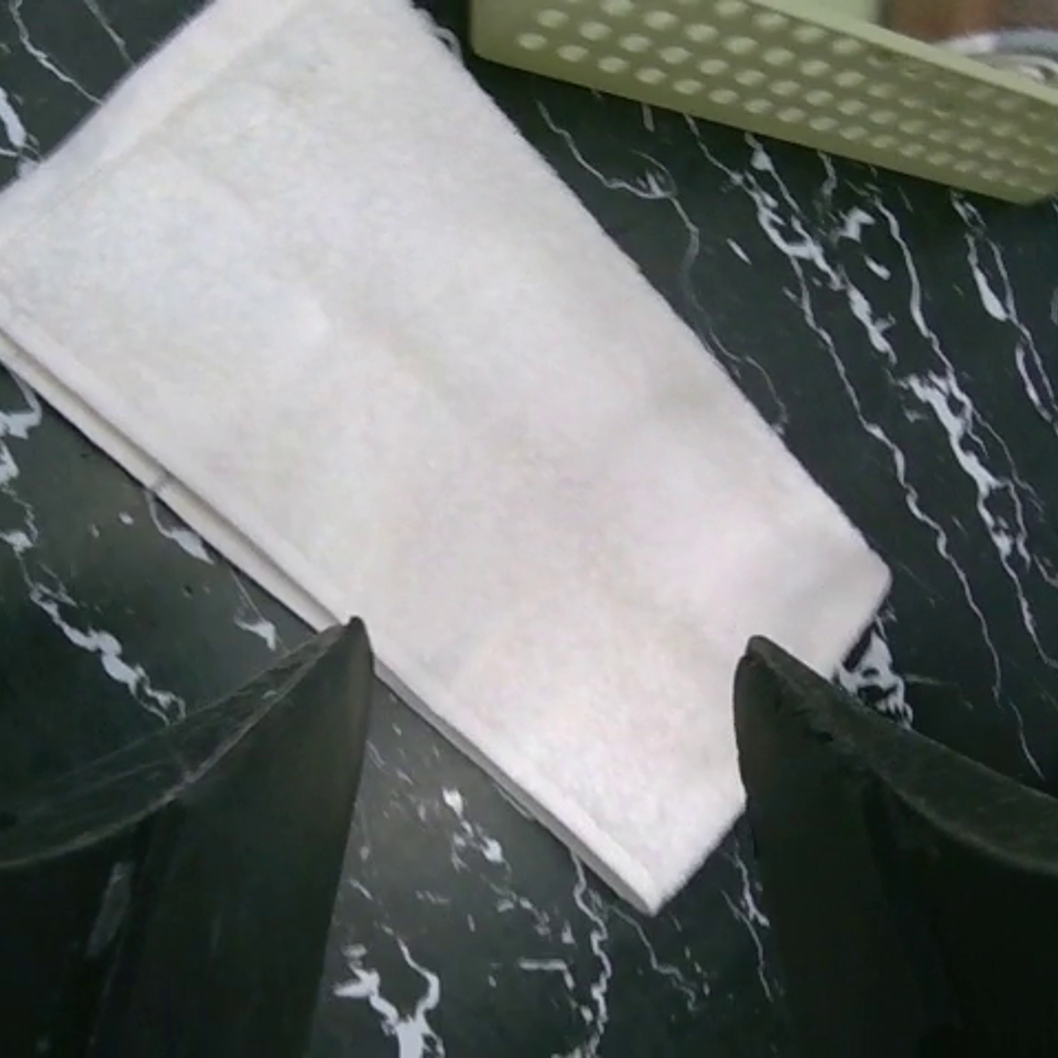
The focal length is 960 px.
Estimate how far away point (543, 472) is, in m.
0.312
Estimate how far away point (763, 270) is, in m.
0.371
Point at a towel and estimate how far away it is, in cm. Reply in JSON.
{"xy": [294, 281], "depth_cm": 28.3}
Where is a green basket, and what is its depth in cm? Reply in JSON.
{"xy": [781, 67], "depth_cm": 31.6}
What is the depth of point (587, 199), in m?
0.341
